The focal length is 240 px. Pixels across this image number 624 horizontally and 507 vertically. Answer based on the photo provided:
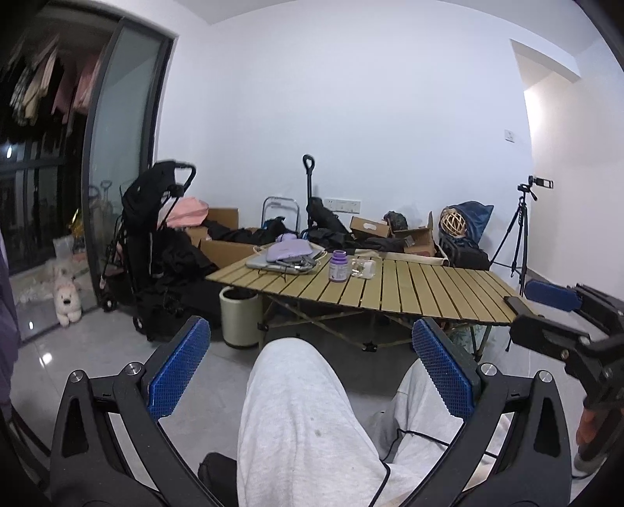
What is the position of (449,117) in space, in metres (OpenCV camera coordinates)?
(0.986, -0.932, 1.303)

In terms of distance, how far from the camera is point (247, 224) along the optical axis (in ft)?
6.167

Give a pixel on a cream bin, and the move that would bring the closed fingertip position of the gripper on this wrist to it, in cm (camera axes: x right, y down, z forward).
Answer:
[239,322], offset (-33.7, 31.4, 94.8)

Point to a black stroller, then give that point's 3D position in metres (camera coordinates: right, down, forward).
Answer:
(156, 249), at (-0.797, 0.002, 1.071)

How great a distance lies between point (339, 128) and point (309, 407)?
1.673 meters

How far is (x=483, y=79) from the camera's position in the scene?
3.731 ft

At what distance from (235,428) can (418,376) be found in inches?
25.77

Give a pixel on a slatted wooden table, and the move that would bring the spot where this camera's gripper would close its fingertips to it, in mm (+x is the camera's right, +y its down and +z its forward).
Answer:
(394, 291), offset (272, 100, 602)

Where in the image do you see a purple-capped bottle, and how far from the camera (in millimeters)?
(338,266), 786 millimeters

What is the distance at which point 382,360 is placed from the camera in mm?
1073

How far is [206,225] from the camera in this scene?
169.6 centimetres

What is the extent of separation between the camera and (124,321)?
3.750ft

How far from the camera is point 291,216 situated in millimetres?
1758

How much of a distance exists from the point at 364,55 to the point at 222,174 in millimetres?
1499

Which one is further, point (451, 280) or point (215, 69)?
point (215, 69)

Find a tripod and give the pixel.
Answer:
[522, 237]

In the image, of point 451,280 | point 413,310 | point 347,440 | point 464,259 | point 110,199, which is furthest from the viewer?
point 110,199

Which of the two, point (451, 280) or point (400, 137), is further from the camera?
point (400, 137)

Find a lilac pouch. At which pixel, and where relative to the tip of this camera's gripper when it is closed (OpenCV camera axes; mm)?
[287, 255], offset (-84, -12, 765)

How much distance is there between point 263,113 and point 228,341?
162.8 cm

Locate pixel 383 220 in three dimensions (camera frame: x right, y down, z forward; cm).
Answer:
(48.1, -18.5, 152.6)

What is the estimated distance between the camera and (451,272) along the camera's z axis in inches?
36.48

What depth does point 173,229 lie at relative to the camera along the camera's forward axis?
3.964 feet
